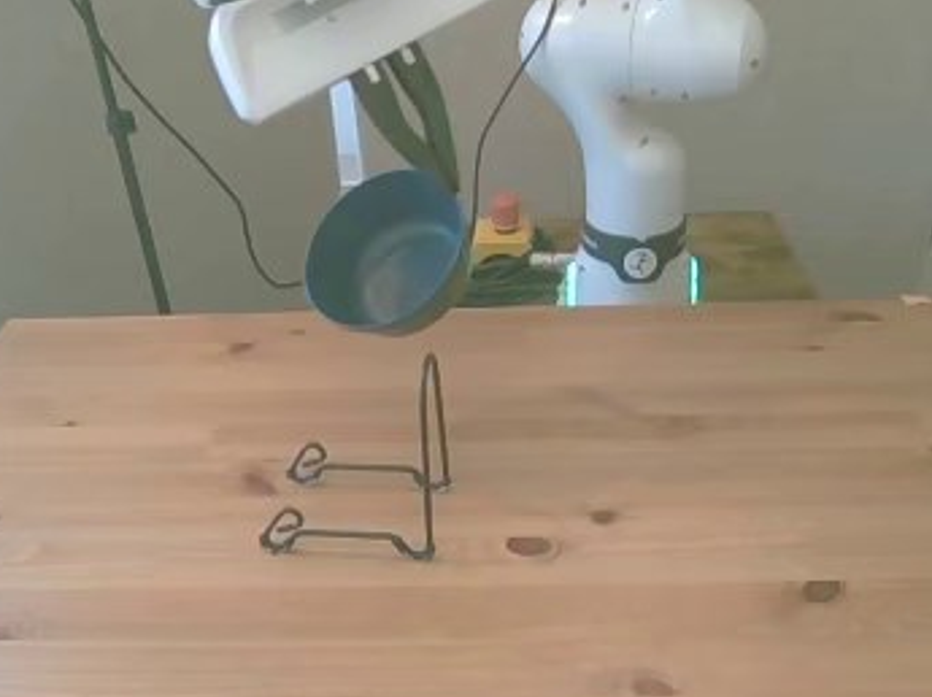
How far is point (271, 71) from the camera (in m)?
0.670
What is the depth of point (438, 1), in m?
0.697
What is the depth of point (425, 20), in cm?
69.6
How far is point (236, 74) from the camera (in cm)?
66.1
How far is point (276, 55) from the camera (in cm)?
67.0
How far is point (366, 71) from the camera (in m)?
0.695
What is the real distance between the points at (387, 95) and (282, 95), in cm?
7.0
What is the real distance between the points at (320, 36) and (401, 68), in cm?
5.7
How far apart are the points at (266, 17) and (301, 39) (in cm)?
2.5
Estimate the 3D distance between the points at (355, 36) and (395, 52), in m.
0.030
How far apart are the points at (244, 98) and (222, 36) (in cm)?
3.9
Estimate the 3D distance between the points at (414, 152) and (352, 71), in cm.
6.5
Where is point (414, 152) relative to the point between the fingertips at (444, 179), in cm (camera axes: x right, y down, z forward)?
-1.9, -1.4, -1.9
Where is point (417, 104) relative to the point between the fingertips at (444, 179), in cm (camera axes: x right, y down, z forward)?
-1.7, -4.6, -2.2
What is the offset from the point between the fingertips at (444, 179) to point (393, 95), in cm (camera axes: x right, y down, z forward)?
-3.3, -5.0, -2.7
